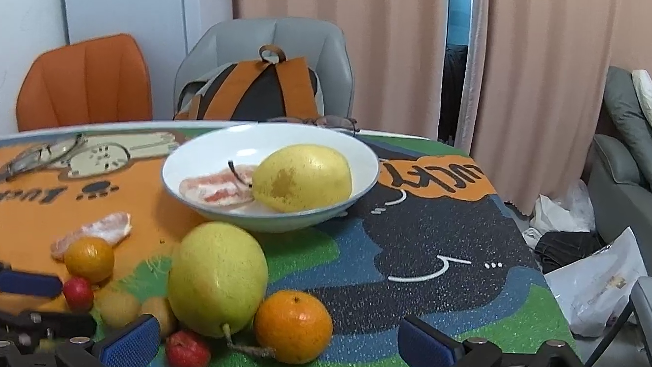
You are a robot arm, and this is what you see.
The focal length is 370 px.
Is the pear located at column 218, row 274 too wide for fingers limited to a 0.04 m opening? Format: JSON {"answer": true}
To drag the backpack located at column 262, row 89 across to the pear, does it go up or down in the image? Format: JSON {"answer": "down"}
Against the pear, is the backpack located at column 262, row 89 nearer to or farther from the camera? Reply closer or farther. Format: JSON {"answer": "farther"}
